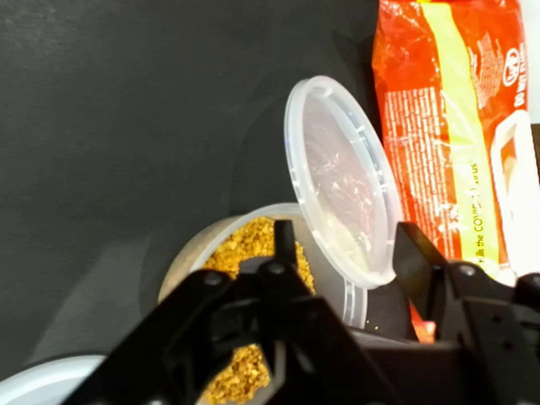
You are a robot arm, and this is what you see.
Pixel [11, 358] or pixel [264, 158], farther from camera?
pixel [264, 158]
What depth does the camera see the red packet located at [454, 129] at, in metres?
0.244
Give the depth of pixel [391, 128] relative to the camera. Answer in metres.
0.262
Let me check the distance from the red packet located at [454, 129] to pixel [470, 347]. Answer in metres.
0.184
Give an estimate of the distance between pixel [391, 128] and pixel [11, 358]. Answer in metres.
0.234
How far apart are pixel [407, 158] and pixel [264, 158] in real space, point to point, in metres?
0.098
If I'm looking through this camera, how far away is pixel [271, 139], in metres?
0.234
